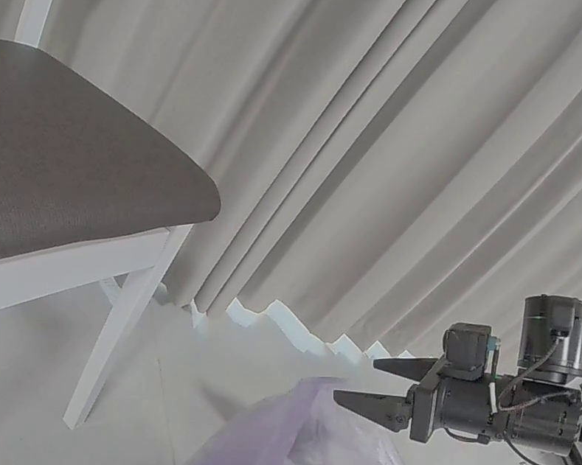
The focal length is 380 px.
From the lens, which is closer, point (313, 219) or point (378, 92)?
point (378, 92)

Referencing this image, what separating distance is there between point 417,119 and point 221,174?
0.424 m

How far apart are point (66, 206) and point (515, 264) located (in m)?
1.404

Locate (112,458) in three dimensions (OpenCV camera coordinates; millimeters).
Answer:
(-272, 341, 472)

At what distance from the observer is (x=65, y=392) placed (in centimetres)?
51.1

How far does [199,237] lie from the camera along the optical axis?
2.591ft

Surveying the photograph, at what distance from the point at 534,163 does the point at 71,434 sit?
1.226m

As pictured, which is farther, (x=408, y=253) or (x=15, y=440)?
(x=408, y=253)

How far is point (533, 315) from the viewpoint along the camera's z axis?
303 mm

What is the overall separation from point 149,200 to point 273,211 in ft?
1.709

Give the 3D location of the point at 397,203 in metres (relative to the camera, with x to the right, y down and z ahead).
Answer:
(0.266, -0.079, 0.987)

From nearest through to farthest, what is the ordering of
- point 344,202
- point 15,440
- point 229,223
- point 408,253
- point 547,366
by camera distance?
point 547,366
point 15,440
point 229,223
point 344,202
point 408,253

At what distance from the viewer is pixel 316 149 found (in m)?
0.731

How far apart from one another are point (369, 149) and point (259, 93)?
26.6 cm

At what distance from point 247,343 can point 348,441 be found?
1.880 feet

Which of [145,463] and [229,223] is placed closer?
[145,463]

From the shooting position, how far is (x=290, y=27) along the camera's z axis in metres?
0.679

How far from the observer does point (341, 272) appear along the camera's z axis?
1060 mm

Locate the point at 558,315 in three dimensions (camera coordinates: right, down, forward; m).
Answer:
(0.220, 0.052, 0.284)

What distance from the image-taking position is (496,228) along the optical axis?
1.080m

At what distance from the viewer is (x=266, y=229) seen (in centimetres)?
79.5

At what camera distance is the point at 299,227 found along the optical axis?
3.017 feet

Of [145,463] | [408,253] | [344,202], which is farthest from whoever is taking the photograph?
[408,253]
